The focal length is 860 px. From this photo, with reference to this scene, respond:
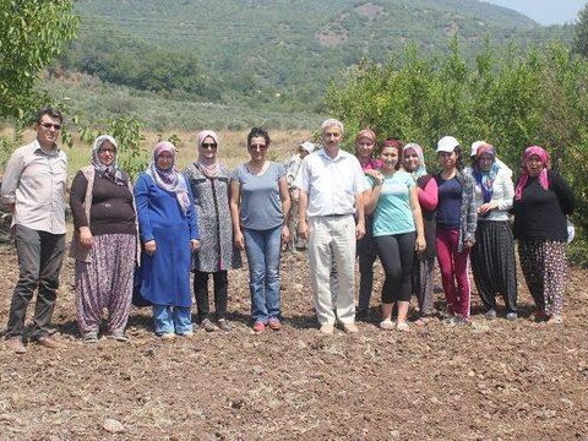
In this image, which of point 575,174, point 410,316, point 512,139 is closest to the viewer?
point 410,316

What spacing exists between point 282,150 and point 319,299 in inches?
921

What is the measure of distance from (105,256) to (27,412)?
1444 millimetres

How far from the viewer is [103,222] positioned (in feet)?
19.7

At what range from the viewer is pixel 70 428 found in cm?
465

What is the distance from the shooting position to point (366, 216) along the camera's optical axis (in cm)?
662

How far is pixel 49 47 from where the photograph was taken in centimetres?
987

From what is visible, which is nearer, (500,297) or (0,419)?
(0,419)

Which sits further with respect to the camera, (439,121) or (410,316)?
(439,121)

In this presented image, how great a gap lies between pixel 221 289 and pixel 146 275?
2.01 feet

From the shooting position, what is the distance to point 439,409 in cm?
509

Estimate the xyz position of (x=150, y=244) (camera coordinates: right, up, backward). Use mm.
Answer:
(-1015, -168, -6074)

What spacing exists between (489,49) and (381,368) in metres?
8.29

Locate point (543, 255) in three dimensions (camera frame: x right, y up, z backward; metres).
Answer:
(1.99, -0.28, -6.88)

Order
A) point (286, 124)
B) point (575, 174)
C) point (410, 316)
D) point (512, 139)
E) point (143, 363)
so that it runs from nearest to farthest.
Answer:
point (143, 363), point (410, 316), point (575, 174), point (512, 139), point (286, 124)

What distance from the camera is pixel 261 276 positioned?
6394mm

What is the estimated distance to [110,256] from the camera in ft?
19.9

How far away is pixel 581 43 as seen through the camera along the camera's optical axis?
34.4 meters

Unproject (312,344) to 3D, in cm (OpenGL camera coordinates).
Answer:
(14, -89, -616)

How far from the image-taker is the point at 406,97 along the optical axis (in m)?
12.9

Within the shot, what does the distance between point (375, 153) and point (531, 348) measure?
5.83 m

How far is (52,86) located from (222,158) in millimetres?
21567

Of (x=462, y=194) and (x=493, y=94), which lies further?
(x=493, y=94)
